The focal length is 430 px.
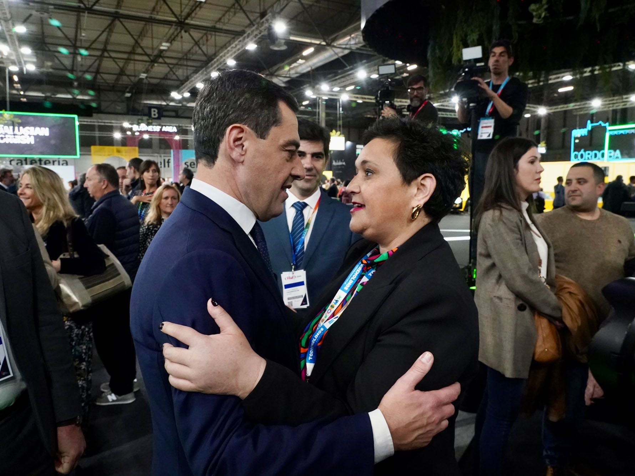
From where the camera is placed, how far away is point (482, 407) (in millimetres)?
2253

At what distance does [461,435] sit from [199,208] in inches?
101

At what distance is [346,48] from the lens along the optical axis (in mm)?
11821

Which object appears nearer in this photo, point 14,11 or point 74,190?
point 74,190

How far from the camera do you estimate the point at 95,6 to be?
10515 mm

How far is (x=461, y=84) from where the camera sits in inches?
112

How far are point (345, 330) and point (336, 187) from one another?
40.5ft

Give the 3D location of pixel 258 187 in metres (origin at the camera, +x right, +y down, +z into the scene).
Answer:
(-0.15, -0.13, 1.07)

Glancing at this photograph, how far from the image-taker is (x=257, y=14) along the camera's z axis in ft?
37.3

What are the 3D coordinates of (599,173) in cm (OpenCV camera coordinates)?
(161, -37, 247)

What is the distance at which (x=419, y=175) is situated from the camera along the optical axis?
4.26 ft

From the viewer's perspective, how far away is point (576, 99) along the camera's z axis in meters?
3.18

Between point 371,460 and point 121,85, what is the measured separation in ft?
72.6

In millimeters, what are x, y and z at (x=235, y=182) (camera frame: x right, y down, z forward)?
(-199, -135, 1049)

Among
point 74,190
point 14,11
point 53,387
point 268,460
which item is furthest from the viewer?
point 14,11

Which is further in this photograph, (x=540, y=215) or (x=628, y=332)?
(x=540, y=215)

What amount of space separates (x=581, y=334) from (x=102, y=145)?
2205 centimetres

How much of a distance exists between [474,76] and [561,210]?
1.02 m

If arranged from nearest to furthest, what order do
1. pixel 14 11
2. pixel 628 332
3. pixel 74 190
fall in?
pixel 628 332
pixel 74 190
pixel 14 11

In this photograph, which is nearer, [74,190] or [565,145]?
[74,190]

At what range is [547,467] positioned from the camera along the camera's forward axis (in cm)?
237

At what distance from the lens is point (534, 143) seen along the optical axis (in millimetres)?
2148

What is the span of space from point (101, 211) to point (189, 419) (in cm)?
299
